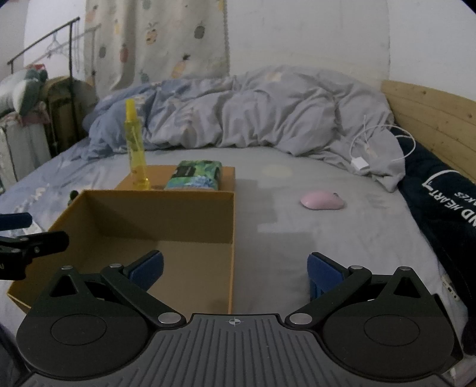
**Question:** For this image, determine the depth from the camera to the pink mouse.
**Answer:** 51.3 cm

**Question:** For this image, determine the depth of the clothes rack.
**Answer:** 99.0 cm

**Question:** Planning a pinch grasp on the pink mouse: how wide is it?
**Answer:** 4.8 cm

